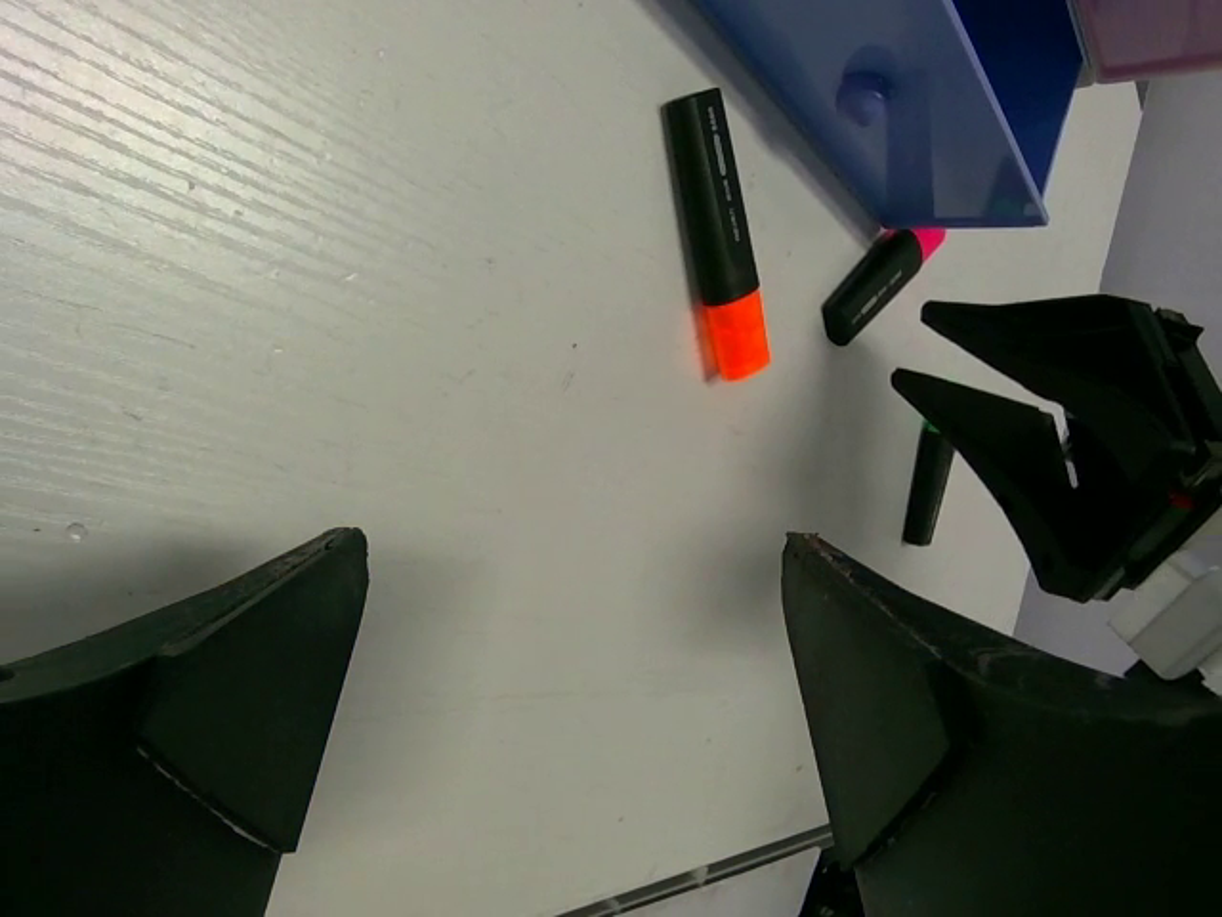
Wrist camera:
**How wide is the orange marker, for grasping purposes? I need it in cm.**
2.2 cm

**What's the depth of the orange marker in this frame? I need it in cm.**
27.3 cm

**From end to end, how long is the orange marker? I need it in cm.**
10.3 cm

